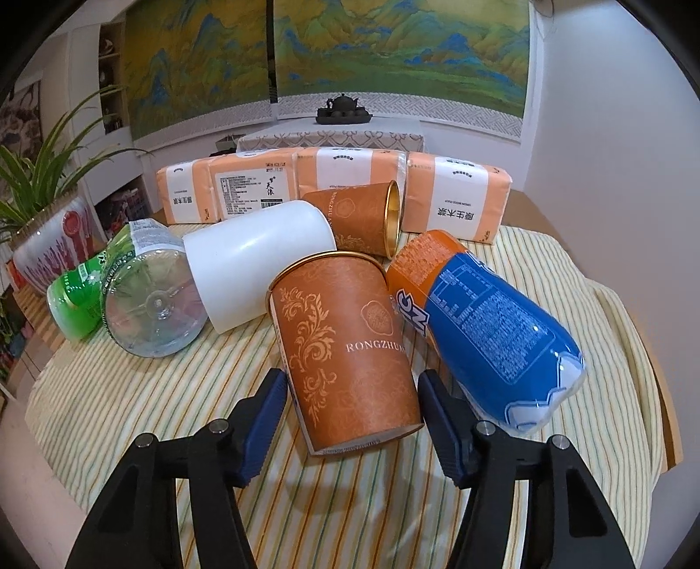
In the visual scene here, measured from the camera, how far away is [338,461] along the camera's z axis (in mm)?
124

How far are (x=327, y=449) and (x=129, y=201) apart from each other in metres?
2.675

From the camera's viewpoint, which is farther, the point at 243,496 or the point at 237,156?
the point at 237,156

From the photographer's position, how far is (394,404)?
0.321ft

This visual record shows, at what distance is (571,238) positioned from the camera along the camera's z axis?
2.880 ft

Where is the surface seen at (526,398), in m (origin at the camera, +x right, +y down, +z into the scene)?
(0.076, 0.042, 0.094)

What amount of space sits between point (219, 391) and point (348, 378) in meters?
0.101

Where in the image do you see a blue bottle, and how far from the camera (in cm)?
[494,332], 11.3 cm

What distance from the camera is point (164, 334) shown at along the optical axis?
5.92 inches

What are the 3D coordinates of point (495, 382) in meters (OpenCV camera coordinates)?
(0.065, 0.036, 0.106)

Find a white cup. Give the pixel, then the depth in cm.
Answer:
(258, 262), 15.7 cm

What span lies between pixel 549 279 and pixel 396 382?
236 mm

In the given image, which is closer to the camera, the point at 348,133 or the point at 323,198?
the point at 323,198

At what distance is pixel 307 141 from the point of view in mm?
839

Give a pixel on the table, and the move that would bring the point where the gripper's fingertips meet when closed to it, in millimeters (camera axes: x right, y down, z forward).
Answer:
[131, 394], offset (-163, 30, 10)

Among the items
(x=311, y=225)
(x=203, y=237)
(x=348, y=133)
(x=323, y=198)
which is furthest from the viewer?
(x=348, y=133)

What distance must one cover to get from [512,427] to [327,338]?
95mm

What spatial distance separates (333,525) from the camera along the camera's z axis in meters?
0.098

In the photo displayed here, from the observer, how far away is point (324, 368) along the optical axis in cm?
10.5

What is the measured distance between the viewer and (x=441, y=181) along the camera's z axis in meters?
0.234
